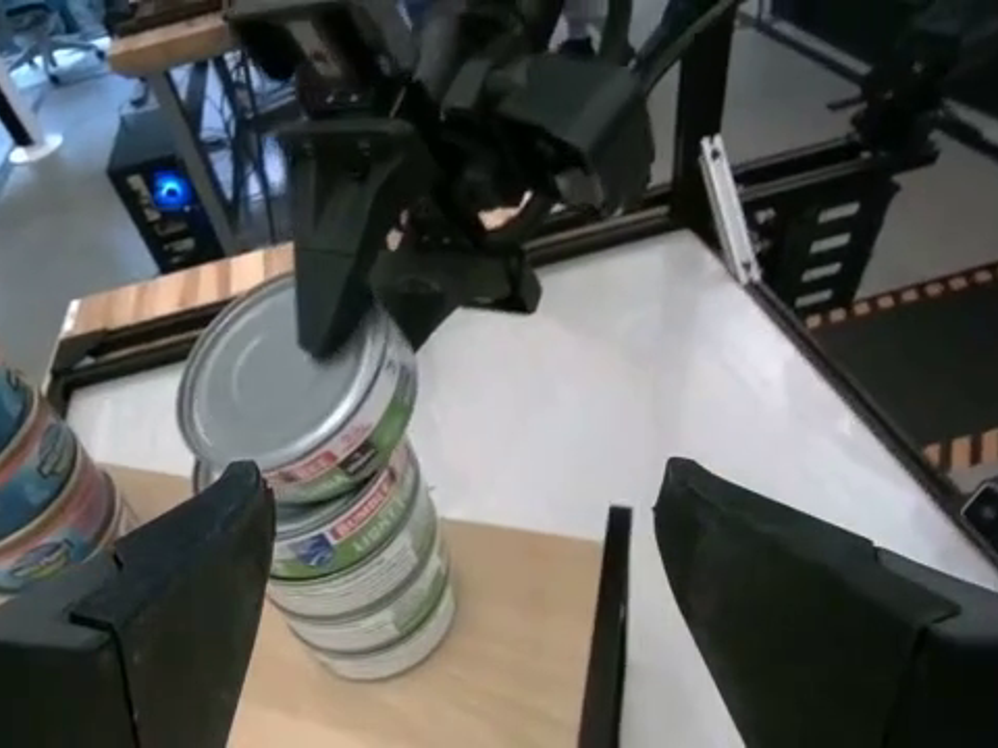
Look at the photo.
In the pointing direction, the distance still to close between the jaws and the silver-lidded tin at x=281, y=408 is 4.4 in.
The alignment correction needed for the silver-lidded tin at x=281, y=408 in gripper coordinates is 2.0 in left and 1.2 in down.
